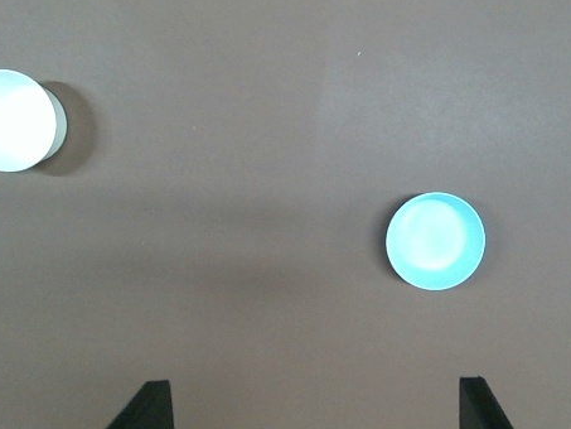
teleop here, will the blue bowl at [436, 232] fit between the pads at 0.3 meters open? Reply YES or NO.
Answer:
YES.
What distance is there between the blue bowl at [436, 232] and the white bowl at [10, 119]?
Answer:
0.549 meters.
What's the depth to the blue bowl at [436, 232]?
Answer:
0.625 meters.
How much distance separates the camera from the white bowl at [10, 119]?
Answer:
0.597 meters.
